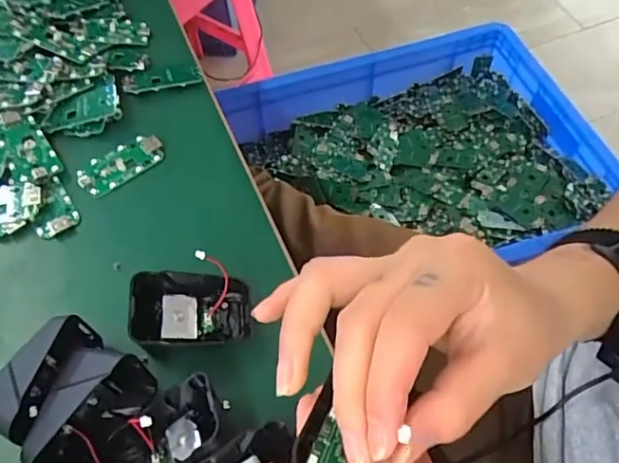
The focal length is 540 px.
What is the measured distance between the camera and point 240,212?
1.273ft

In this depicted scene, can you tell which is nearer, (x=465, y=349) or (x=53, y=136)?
(x=465, y=349)

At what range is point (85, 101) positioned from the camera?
420mm

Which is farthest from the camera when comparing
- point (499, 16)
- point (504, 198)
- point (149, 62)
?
point (499, 16)

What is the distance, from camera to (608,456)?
1.141ft

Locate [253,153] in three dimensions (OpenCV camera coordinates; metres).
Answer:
(-0.086, -0.121, 0.834)

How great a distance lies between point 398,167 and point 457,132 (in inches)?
4.30

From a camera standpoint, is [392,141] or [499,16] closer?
[392,141]

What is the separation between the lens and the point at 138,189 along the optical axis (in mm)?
393

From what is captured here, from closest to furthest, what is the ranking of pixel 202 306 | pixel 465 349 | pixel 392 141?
1. pixel 465 349
2. pixel 202 306
3. pixel 392 141

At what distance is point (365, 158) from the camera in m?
0.824

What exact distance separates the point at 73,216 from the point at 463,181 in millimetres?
572

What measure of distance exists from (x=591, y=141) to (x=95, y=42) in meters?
0.645

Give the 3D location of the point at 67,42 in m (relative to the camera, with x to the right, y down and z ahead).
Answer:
(-0.201, -0.158, 0.448)

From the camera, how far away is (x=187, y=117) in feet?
1.405

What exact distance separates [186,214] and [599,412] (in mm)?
317

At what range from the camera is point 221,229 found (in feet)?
1.246

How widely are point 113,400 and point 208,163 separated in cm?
18.7

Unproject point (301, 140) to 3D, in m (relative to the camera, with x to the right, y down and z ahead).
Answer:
(-0.013, -0.141, 0.840)

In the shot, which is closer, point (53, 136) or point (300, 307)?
point (300, 307)

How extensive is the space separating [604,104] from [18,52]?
142.5 centimetres

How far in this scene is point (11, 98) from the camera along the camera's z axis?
1.345 ft

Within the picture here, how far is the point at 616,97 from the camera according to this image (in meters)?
1.431
